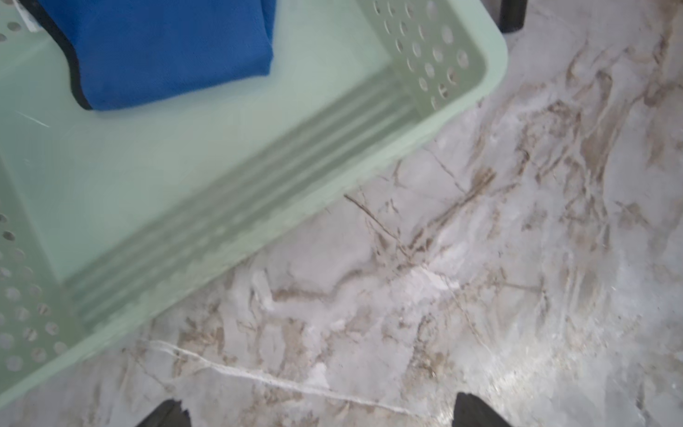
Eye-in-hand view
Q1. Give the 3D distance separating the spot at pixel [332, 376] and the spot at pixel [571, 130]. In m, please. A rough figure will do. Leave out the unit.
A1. 0.24

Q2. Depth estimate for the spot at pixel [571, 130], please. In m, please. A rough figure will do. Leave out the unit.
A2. 0.23

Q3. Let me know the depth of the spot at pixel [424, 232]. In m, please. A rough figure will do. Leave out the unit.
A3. 0.23

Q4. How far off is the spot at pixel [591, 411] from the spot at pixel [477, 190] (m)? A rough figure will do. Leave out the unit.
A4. 0.16

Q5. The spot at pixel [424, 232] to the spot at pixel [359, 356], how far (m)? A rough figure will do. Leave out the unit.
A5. 0.10

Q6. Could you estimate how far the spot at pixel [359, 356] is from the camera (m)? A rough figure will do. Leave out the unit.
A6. 0.22

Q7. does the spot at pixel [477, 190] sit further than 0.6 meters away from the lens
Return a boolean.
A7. False

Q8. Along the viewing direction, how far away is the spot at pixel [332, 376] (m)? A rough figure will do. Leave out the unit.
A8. 0.22

